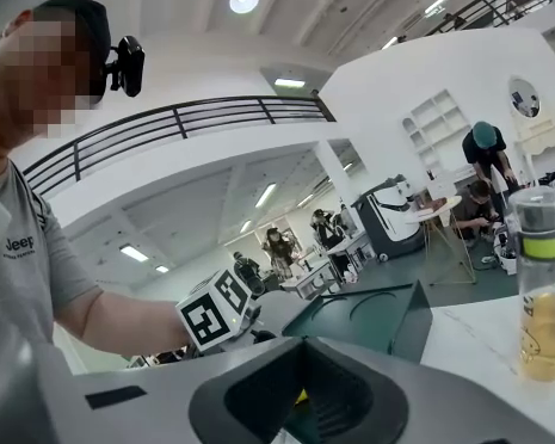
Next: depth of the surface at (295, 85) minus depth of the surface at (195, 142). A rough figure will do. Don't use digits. two hundred seventy centimetres
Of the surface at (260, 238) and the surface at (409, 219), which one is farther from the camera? the surface at (260, 238)
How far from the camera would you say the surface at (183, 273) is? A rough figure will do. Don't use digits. five hundred fifty-two centimetres
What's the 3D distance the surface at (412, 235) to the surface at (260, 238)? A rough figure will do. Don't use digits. five hundred seventeen centimetres
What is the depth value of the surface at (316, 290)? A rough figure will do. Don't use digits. two hundred forty-two centimetres
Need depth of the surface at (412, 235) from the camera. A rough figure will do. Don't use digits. one hundred ninety-six centimetres
